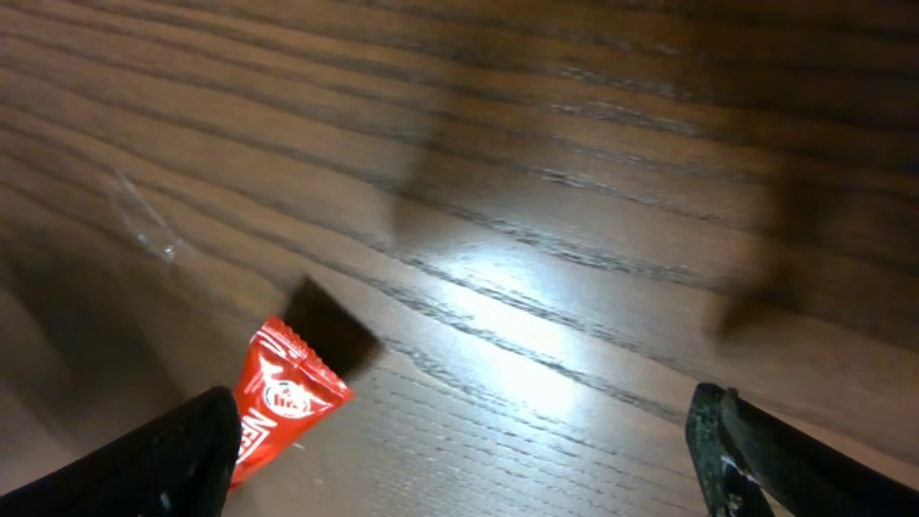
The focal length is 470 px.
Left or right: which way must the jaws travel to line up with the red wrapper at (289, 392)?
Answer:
left
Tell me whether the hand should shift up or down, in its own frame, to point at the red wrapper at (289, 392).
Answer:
down
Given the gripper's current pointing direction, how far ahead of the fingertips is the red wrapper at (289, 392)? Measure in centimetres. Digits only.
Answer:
3.7
